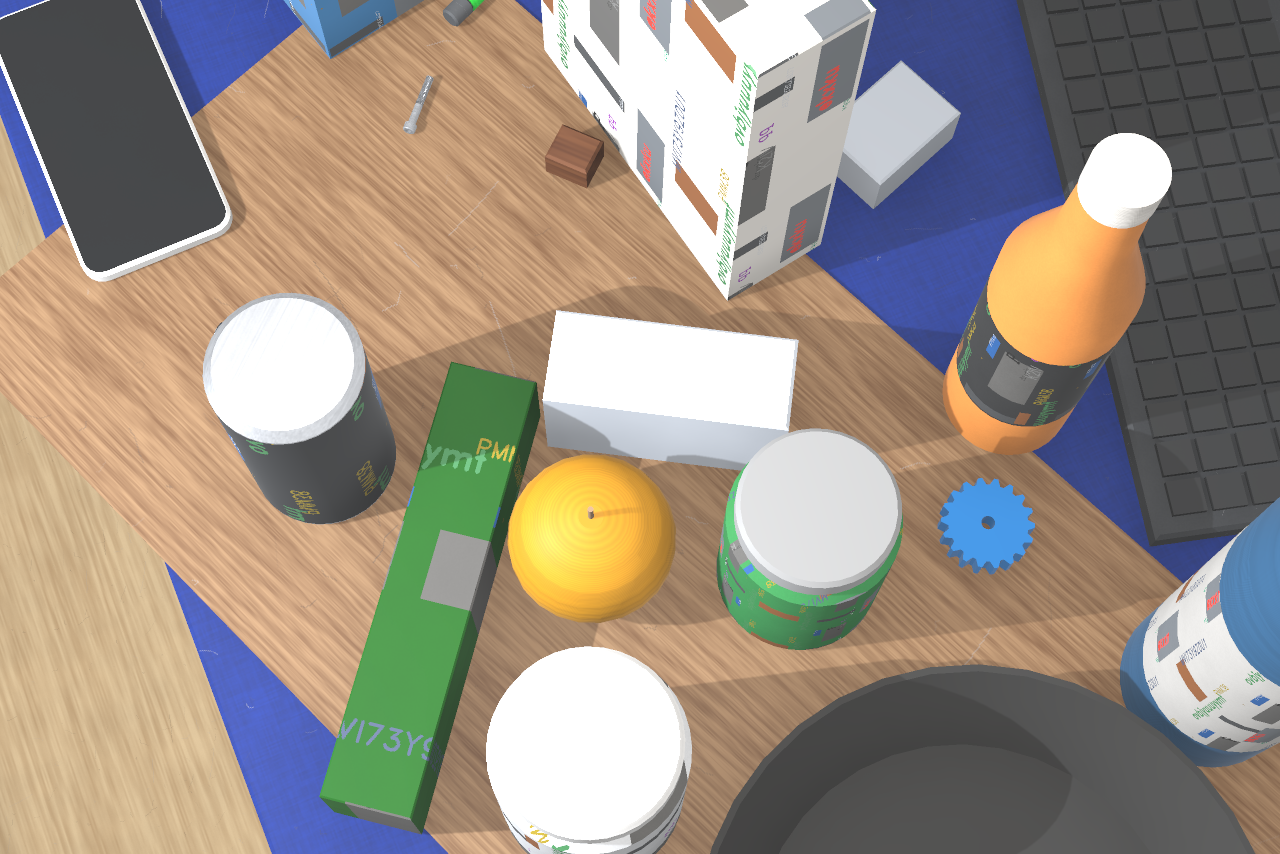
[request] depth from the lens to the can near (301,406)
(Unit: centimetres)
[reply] 76.0 centimeters
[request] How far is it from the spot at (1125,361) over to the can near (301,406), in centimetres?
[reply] 38.7 centimeters
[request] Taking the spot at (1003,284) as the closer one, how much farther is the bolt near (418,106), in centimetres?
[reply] 17.7 centimeters
